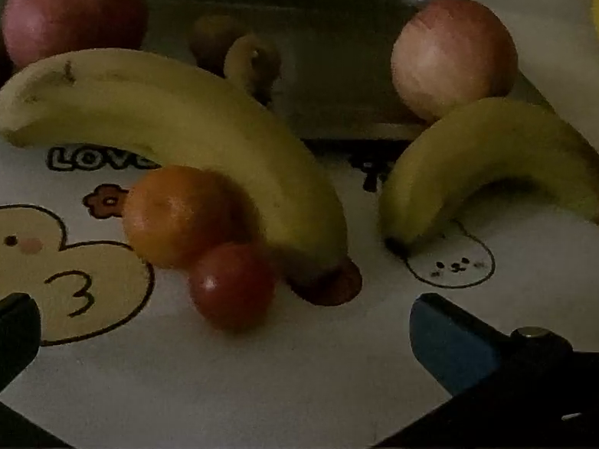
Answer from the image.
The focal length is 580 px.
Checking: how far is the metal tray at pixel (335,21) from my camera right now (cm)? roughly 37 centimetres
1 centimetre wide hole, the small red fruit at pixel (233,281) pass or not no
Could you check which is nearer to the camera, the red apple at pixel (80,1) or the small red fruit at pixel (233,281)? the small red fruit
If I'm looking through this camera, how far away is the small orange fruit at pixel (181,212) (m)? roughly 0.17 metres
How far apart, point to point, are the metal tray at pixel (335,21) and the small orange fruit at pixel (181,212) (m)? roughly 0.24 metres
